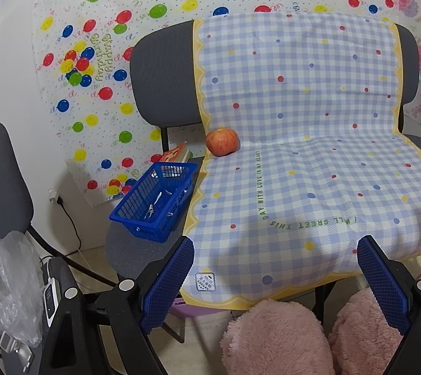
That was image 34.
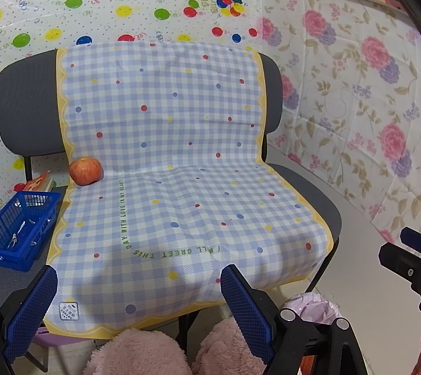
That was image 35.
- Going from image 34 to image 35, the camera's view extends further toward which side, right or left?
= right
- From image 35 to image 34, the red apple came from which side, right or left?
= left
